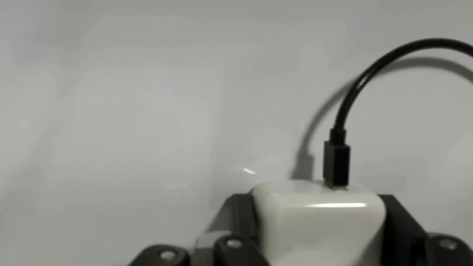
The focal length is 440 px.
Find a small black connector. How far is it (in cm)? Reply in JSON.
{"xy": [336, 163], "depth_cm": 15.7}
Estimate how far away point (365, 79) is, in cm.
17.2
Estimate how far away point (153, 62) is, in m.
0.151
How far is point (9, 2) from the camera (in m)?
0.133
